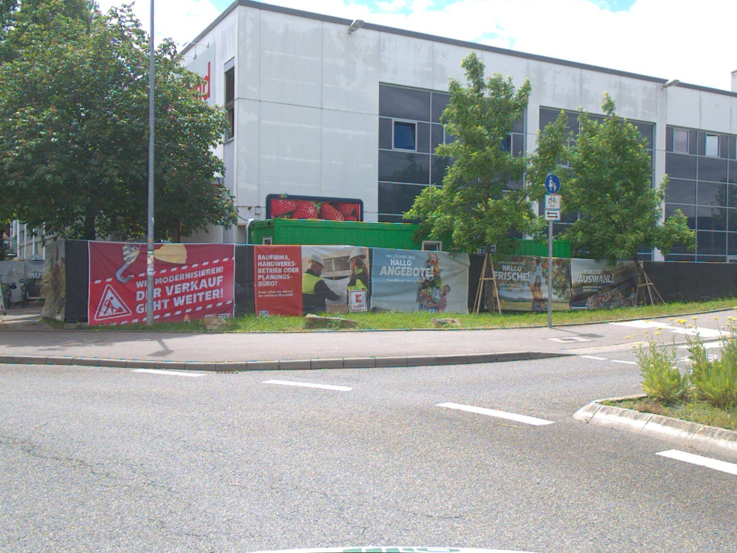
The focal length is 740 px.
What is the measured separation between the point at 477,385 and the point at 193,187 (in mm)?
11174

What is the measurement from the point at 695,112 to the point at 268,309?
27248 mm

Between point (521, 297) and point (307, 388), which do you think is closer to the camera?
point (307, 388)

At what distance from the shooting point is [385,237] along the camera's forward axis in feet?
74.9

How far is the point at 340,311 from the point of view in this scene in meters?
20.5

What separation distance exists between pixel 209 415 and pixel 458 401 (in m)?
2.84

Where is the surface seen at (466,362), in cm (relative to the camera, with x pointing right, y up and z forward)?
(158, -132, 1201)

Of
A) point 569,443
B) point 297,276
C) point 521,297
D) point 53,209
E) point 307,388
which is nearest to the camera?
point 569,443

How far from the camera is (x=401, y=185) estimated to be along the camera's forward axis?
2895 cm

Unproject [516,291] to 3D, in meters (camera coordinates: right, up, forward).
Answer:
(4.72, -0.47, 23.77)

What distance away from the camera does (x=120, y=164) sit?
55.0 ft

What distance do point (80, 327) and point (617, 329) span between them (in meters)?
12.2

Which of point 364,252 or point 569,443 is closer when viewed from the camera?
point 569,443

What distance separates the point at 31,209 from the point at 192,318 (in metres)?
4.48

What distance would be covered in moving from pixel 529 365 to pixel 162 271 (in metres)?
10.2

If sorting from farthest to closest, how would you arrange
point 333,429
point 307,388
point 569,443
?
point 307,388 > point 333,429 > point 569,443

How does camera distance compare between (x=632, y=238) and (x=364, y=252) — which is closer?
(x=364, y=252)

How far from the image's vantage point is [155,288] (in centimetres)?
1813

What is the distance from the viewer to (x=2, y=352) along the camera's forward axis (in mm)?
13376

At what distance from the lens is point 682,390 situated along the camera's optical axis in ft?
25.7

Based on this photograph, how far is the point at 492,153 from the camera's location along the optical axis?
21.7 meters

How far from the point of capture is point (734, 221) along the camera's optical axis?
128 feet

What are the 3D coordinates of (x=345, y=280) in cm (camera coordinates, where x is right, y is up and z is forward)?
(-63, -12, 2064)
